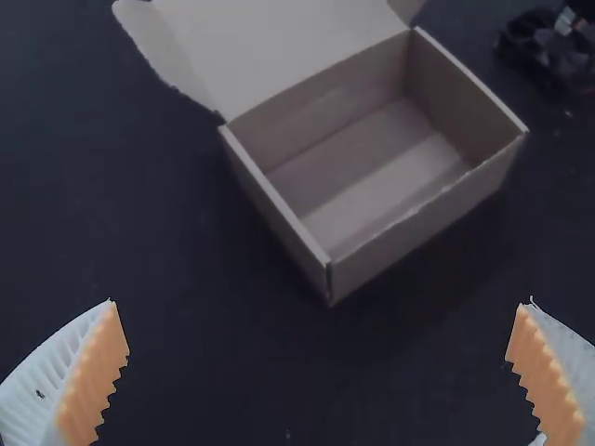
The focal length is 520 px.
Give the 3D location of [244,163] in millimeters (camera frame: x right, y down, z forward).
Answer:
(-49, -44, 325)

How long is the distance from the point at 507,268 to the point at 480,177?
3.40 inches

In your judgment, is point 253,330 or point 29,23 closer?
point 253,330

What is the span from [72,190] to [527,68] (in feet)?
1.482

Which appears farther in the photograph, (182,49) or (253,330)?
(253,330)

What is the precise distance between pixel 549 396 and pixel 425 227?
10.05 inches

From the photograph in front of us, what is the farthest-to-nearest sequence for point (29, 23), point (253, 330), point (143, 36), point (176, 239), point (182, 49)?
point (29, 23)
point (176, 239)
point (253, 330)
point (182, 49)
point (143, 36)

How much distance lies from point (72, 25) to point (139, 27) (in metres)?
0.350

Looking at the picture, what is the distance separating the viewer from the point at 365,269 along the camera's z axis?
34.6 centimetres

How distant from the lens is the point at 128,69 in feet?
1.575

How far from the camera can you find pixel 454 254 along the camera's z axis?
1.258 ft

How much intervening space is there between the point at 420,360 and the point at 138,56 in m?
0.408

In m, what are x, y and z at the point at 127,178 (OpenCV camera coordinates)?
(-0.170, -0.047, 0.423)

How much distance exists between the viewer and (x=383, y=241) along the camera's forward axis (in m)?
0.314

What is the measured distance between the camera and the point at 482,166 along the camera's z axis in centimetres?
31.9

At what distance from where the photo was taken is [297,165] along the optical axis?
420 mm

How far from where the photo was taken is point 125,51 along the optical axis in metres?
0.492

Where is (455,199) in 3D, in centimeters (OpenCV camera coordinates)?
(9.2, -2.2, 34.0)

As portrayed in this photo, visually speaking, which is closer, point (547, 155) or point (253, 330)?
point (253, 330)

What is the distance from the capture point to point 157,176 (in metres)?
0.422

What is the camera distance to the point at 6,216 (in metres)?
0.416

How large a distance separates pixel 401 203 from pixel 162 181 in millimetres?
201

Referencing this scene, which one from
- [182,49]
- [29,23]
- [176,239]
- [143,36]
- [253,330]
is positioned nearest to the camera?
[143,36]
